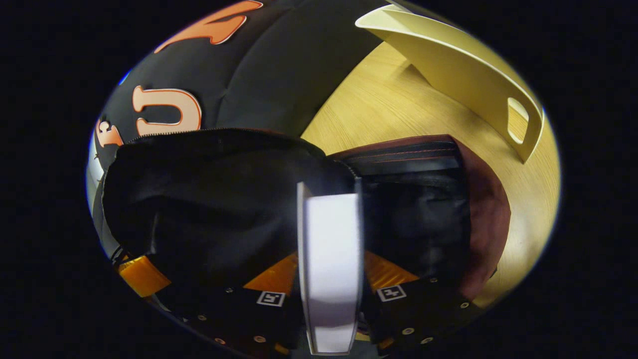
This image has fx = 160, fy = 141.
### Which of point (292, 124) or point (412, 89) is the shorter distance from the camera?
point (412, 89)

### Point (289, 107) — depth in mm? Leave out the unit.
432

### How far does point (427, 100) lie from the point of view of this shot in mm? Leave out the unit.
194

### I want to know how far point (353, 104) is from point (263, 285). Use mm. Leave out the unit.
428

### If I'm looking through this camera, how far away is point (353, 104) in mm? Leave out the unit.
357

### Need depth of point (263, 285) from the camera. Use mm. Leave out the unit.
79

### In three-dimensional space, how far apart are point (255, 75) and point (412, 89) in mm? Leave out the unit.
367

